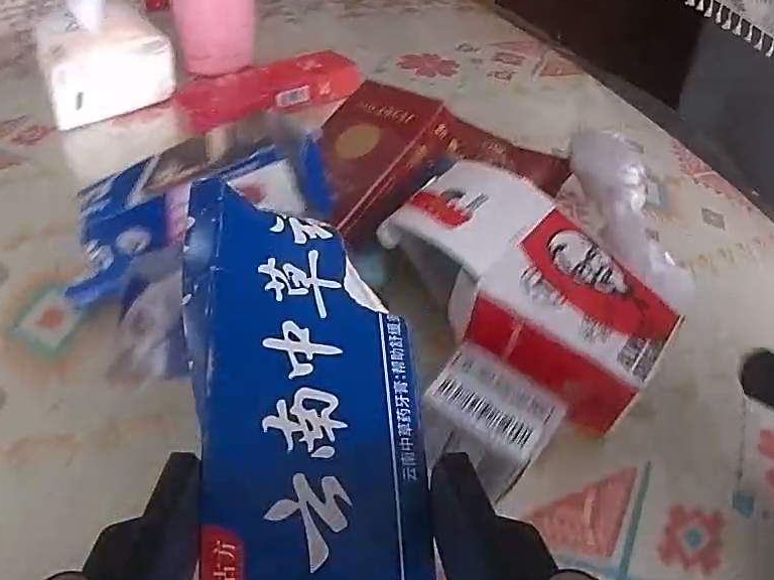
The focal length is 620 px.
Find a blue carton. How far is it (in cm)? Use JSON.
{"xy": [315, 499], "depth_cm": 11.2}
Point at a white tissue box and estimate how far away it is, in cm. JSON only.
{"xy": [103, 73], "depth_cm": 41.1}
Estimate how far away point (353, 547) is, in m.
0.108
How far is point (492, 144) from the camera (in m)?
0.328
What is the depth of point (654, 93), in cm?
162.0
